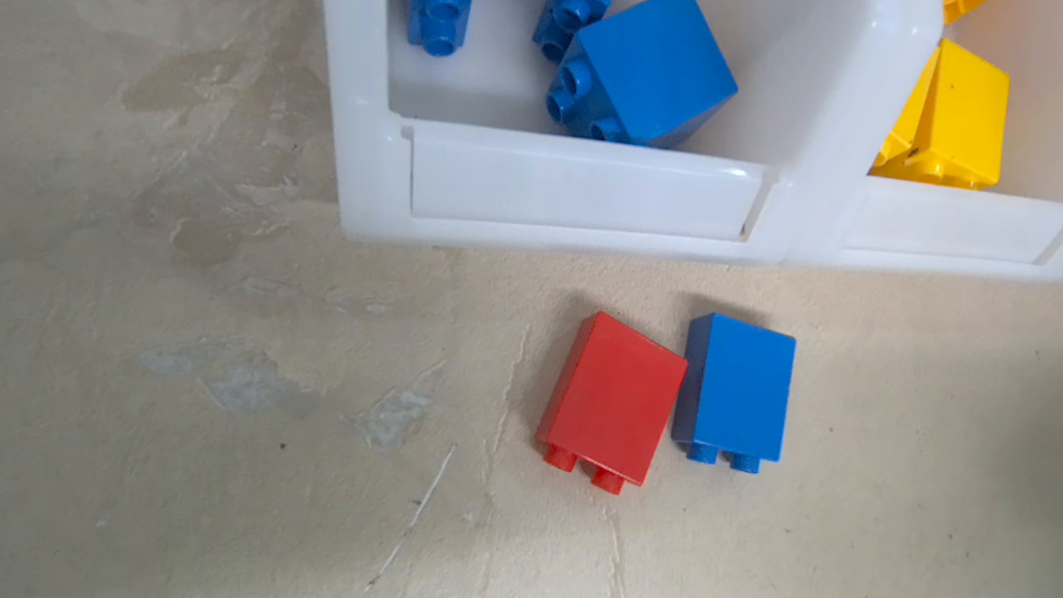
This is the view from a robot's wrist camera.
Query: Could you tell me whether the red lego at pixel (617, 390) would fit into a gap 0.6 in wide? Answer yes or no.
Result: no
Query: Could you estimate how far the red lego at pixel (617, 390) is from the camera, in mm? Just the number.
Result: 177
